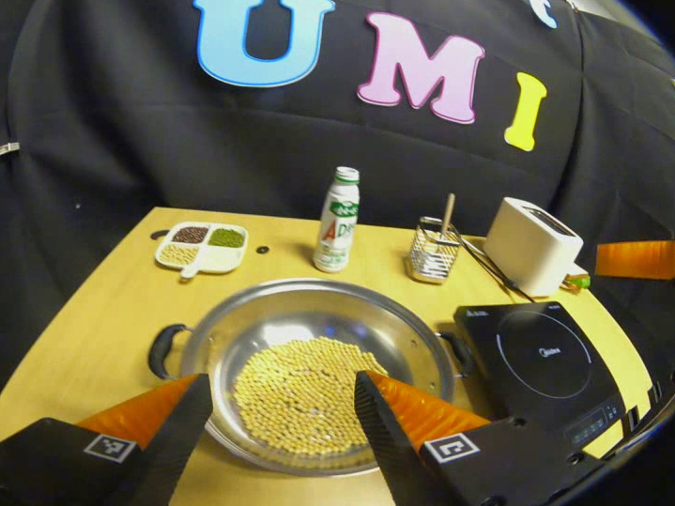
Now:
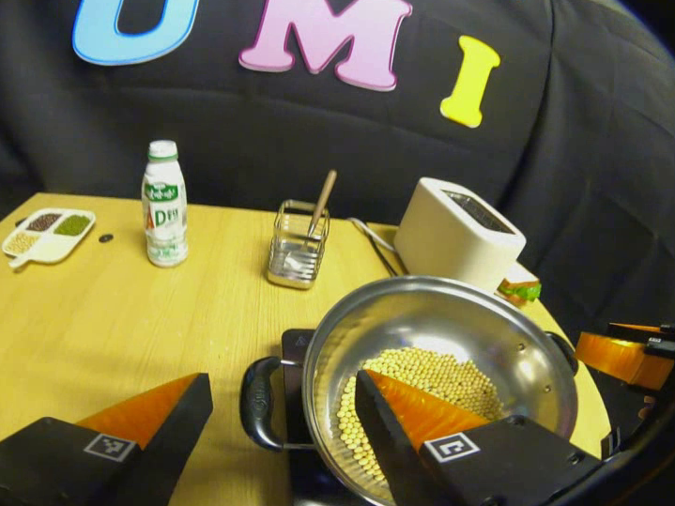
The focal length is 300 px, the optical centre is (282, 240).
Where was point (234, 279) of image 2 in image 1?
[388, 279]
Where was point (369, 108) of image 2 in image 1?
[453, 138]
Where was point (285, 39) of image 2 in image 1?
[394, 78]
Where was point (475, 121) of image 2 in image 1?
[529, 146]
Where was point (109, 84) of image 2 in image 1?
[237, 104]
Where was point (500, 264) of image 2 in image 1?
[565, 262]
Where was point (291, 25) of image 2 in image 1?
[397, 65]
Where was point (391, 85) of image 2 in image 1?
[470, 119]
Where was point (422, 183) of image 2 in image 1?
[507, 201]
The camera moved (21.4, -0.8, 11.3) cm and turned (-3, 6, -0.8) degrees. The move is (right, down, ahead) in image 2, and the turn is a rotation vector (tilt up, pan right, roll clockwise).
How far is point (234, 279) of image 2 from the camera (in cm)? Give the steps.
In image 1: (388, 279)
Lens distortion: too large to triangulate
Depth by eye: about 44.0 cm
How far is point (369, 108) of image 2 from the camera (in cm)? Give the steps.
In image 1: (453, 138)
Lens distortion: too large to triangulate
Depth by eye: about 62.1 cm
